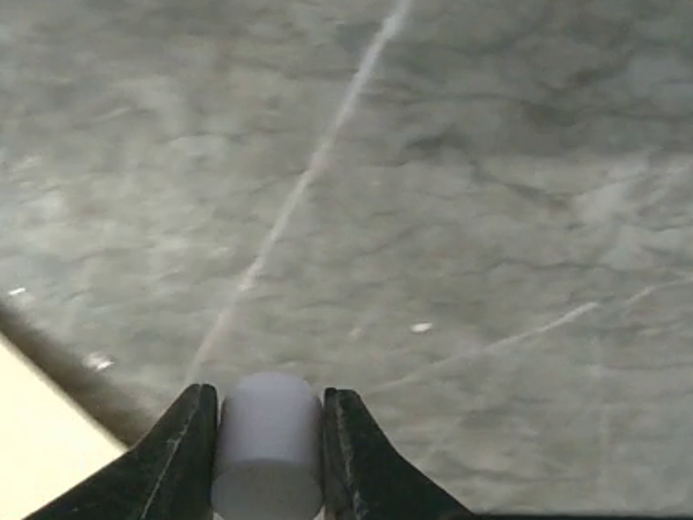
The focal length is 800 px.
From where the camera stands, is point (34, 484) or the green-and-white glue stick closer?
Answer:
I don't see the green-and-white glue stick anywhere in the frame.
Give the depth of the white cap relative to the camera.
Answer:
It's about 5.0 in away.
